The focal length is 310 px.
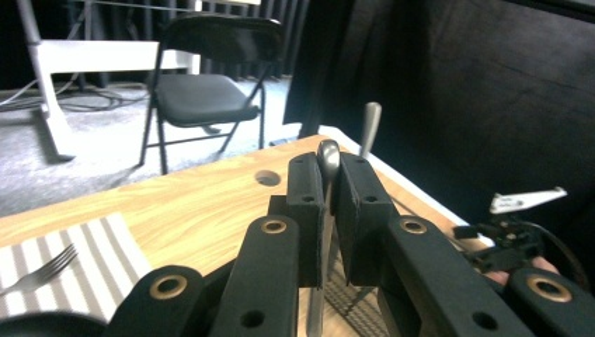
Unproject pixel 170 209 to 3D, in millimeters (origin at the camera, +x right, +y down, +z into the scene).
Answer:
(-191, 62, 458)

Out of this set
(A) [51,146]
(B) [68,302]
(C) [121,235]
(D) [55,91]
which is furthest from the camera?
(D) [55,91]

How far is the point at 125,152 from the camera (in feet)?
4.886

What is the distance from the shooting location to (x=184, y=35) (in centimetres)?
86.4

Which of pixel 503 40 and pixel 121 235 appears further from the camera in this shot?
pixel 503 40

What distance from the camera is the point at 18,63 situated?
1647 mm

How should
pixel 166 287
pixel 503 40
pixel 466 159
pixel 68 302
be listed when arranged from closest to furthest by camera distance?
pixel 166 287 < pixel 68 302 < pixel 503 40 < pixel 466 159

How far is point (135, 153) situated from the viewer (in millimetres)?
1498

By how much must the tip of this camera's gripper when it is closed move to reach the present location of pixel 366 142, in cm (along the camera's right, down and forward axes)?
(7.7, -4.1, 26.9)

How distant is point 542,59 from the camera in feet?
3.409

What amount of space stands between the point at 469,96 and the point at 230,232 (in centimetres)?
118.8

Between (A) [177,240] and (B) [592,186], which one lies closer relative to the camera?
(A) [177,240]

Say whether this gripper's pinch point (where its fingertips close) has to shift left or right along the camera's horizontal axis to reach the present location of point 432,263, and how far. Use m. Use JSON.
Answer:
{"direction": "right", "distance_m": 0.017}

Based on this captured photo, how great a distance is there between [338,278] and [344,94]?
1.407 meters

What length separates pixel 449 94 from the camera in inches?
50.81

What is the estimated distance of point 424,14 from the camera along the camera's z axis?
1.290 m

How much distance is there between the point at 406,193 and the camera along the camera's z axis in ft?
2.077

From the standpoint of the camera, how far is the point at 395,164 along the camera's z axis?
5.220 ft

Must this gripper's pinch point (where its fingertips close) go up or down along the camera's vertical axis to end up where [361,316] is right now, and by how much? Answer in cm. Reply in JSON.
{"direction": "down", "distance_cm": 17.8}

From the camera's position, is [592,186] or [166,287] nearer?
[166,287]

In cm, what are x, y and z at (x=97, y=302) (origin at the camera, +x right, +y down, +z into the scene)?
(-21.7, 14.5, 32.7)

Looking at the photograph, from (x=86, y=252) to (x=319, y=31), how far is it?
1.381 m

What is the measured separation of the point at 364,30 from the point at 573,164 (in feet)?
3.374

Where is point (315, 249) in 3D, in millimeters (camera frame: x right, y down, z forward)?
(5, 21, 79)

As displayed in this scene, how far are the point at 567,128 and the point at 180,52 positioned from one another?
6.212 ft

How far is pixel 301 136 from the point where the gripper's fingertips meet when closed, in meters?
1.665

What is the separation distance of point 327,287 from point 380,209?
365mm
